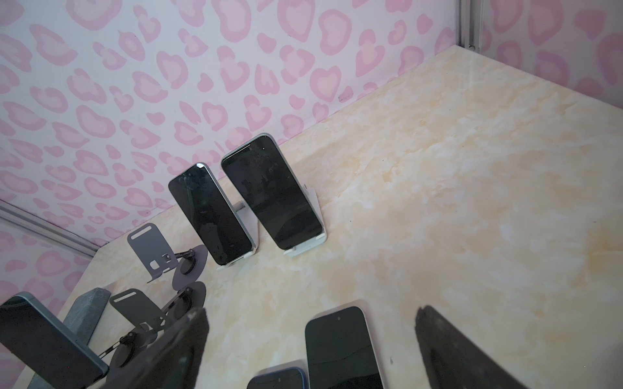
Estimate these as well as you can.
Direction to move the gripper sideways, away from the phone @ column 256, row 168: right.
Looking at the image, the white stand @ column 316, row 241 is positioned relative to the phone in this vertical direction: down.
